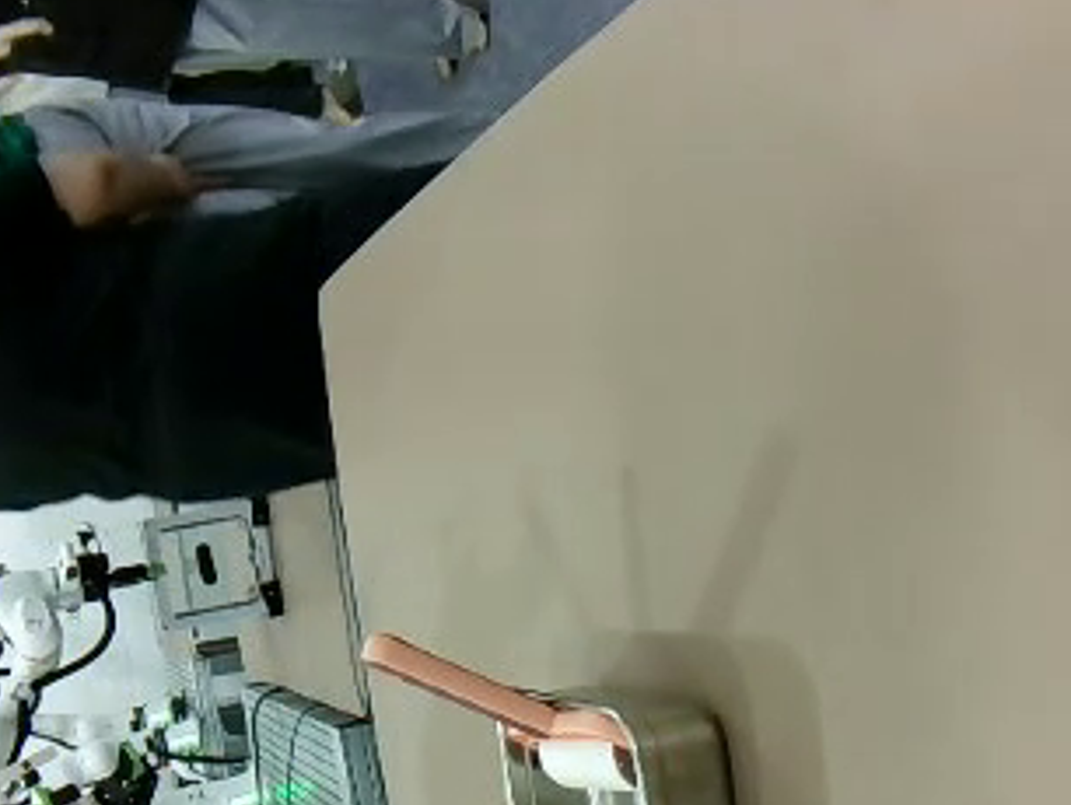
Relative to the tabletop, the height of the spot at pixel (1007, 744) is 0.0 in.
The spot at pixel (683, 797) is 1.4 in above the tabletop.
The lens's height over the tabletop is 12.7 in.
